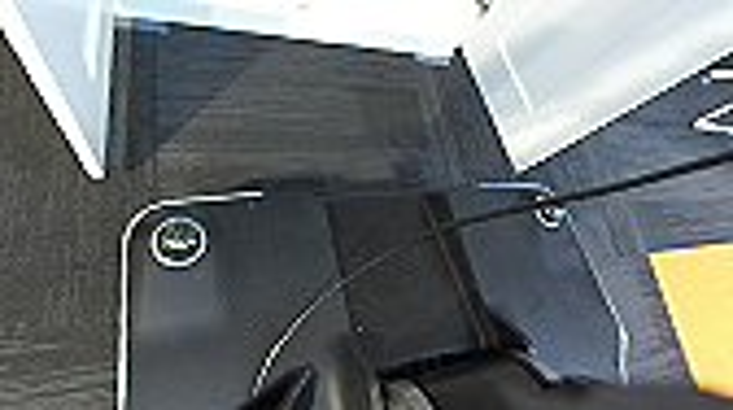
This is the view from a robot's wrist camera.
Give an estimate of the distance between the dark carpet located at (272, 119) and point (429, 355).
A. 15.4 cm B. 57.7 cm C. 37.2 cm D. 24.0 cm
B. 57.7 cm
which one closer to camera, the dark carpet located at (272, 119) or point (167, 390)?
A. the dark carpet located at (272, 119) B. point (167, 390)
B. point (167, 390)
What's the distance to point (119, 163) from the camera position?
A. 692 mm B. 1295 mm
A. 692 mm
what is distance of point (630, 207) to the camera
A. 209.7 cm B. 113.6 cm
B. 113.6 cm
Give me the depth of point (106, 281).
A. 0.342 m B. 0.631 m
B. 0.631 m
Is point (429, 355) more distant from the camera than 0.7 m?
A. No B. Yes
A. No
